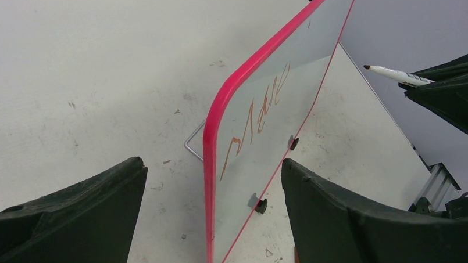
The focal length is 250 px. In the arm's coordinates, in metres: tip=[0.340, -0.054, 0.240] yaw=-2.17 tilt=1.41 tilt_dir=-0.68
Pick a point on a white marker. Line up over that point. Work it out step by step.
White marker: at (408, 79)
Going straight down, the gripper lands at: (211, 162)
Error right in the picture ~ 0.186 m
Error up in the picture ~ 0.107 m
Picture right, in the arm's axes = (cos(yaw), sin(yaw)) = (cos(-2.17), sin(-2.17)) = (-0.564, -0.826)
Picture up, in the arm's axes = (-sin(yaw), cos(yaw)) = (0.826, -0.564)
Move = error right * picture right + error up * picture up = 0.186 * (-0.564, -0.826) + 0.107 * (0.826, -0.564) = (-0.017, -0.214) m
New position = tip + move = (0.340, -0.054) + (-0.017, -0.214) = (0.323, -0.268) m
Distance to move = sqrt((-0.017)**2 + (-0.214)**2) = 0.215 m
Lined up to begin with (within 0.02 m)? 0.215 >= 0.02, so no
